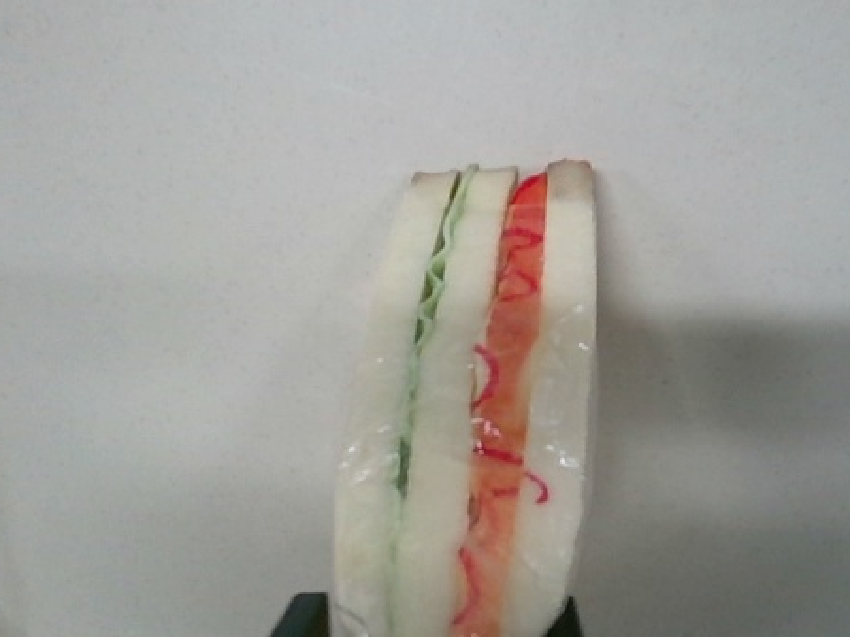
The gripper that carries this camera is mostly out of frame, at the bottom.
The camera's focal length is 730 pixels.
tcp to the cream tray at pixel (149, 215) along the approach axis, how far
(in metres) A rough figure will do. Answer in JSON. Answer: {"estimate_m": 0.06}
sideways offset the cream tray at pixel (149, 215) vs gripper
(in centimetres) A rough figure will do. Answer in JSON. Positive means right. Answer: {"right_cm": -8}
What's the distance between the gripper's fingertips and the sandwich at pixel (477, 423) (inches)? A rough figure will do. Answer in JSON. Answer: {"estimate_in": 2}
